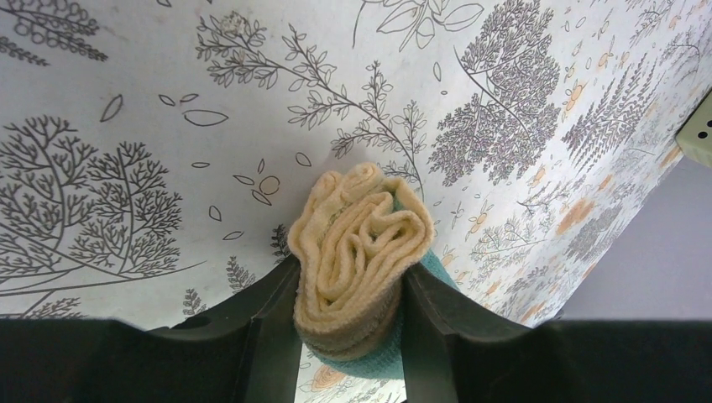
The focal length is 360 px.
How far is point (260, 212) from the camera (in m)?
0.124
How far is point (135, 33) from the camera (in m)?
0.077
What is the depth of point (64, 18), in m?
0.069
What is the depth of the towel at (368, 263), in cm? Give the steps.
True span ≈ 6.2 cm
Opposite edges: (315, 354), (412, 190)
Span in pixels = √((412 − 315)² + (354 − 190)²) = 191 px
Depth = focal length × true span ÷ span in pixels = 360 × 6.2 ÷ 191 = 11.7 cm
